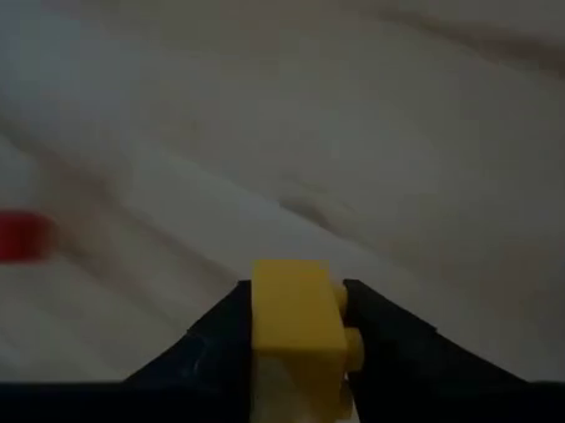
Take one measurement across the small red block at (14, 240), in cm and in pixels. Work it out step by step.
Actual span: about 3.5 cm
Endpoints: (14, 210), (14, 262)
Span in pixels = 262 - 210 = 52 px
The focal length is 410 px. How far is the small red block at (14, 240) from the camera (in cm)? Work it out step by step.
Depth = focal length * actual span / span in pixels = 410 * 3.5 / 52 = 27.6 cm
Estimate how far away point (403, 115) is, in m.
0.164
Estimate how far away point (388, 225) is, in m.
0.169
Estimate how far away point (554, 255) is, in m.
0.143
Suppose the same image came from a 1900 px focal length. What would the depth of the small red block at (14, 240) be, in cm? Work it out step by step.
Depth = focal length * actual span / span in pixels = 1900 * 3.5 / 52 = 127.9 cm
